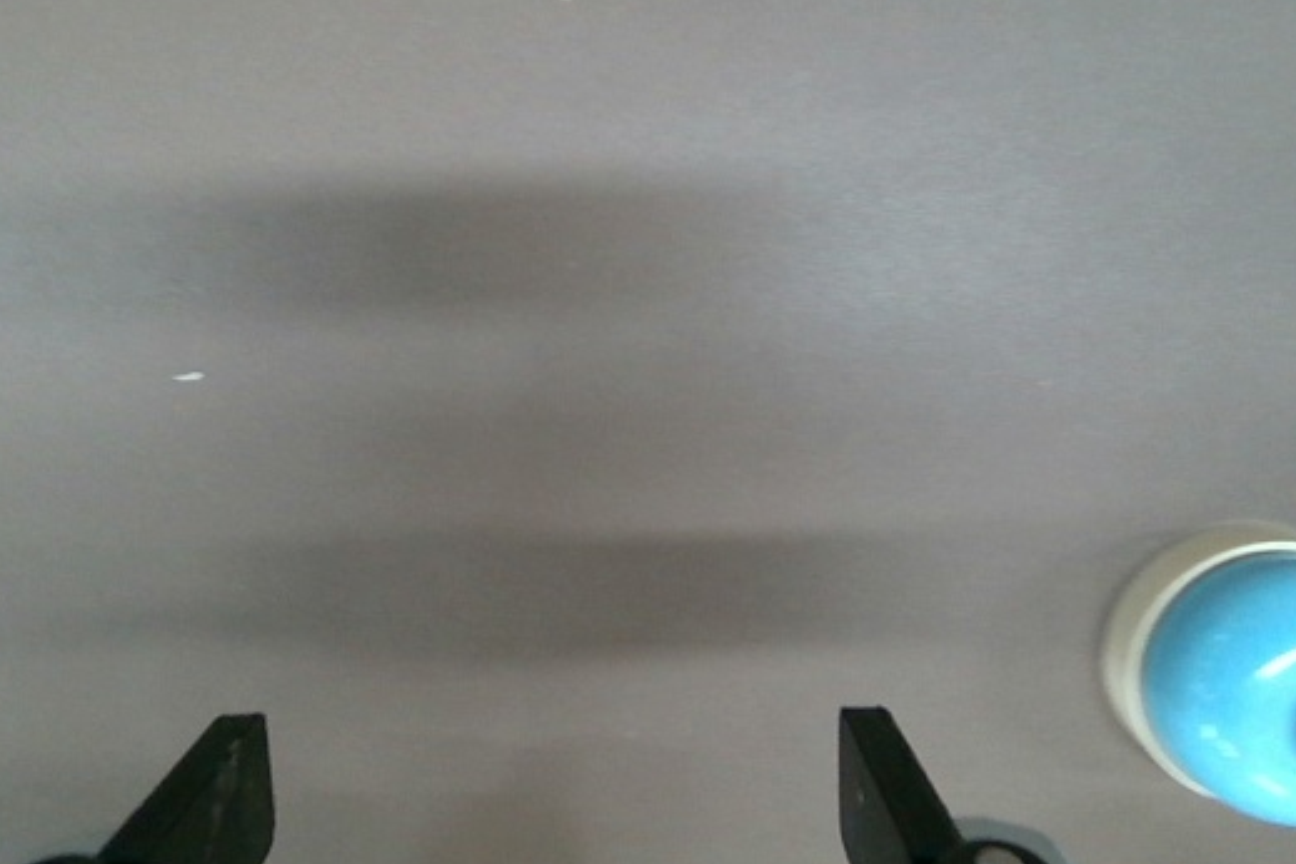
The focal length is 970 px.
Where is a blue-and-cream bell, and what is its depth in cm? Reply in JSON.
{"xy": [1262, 680], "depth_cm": 19.8}
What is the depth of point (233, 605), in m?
0.241
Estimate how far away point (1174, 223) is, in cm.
21.7
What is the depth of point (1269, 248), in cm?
21.7
